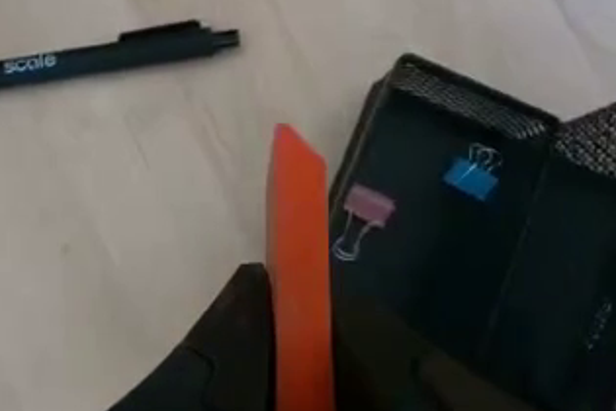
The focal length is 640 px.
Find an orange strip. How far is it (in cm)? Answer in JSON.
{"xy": [300, 171], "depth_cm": 9.2}
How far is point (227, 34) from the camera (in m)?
0.222
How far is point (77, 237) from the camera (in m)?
0.221
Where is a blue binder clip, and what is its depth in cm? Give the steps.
Position in the image: (474, 171)
Edge pixels: (464, 191), (490, 147)
Span in pixels = √((490 − 464)² + (191 − 147)²) = 51 px
Actual span ≈ 1.8 cm
Distance from the camera = focal length × actual span ÷ span in pixels = 640 × 1.8 ÷ 51 = 22.6 cm
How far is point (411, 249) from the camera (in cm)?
21.7
